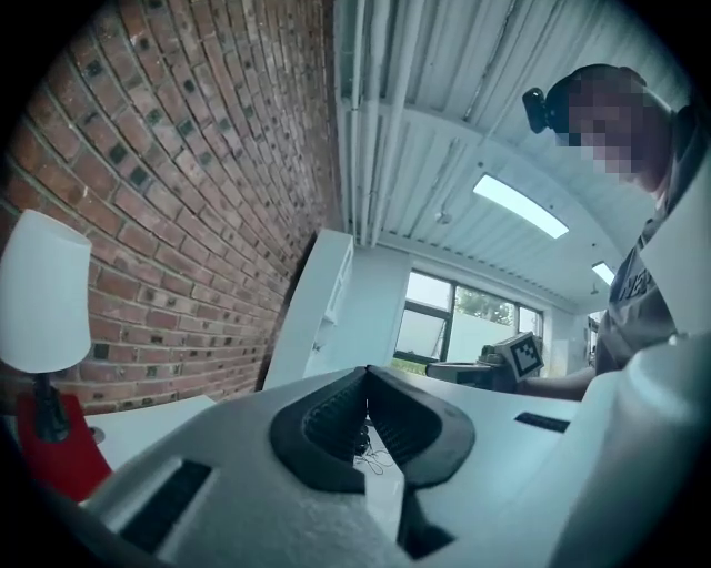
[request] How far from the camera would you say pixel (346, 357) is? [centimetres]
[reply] 218.0 centimetres
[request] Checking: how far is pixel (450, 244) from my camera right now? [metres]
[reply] 2.538 metres
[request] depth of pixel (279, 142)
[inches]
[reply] 22.9 inches
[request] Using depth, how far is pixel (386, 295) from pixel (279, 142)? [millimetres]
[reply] 2218 millimetres
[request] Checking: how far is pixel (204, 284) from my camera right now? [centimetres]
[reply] 47.7 centimetres
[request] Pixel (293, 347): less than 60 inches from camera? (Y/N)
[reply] Y
